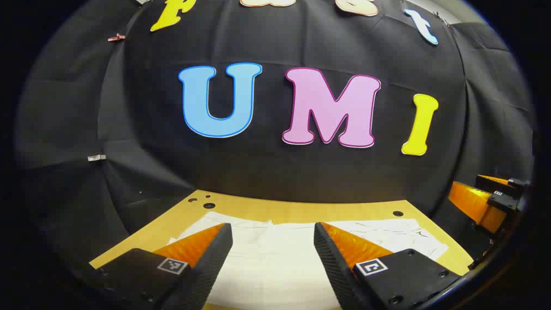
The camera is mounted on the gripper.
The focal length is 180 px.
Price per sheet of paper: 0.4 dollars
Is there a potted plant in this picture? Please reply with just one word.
No
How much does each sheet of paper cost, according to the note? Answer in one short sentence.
Each sheet of paper costs 0.4 dollars.
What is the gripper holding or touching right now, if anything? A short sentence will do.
The gripper isn't holding anything.
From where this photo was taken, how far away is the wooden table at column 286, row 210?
It's 697 millimetres away.
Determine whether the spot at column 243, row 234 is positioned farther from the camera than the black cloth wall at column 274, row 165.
no
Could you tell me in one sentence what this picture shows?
A wide-angle view past two gripper fingers shows a wooden surface with white paper on it, in front of a black cloth backdrop decorated with large colorful letters.
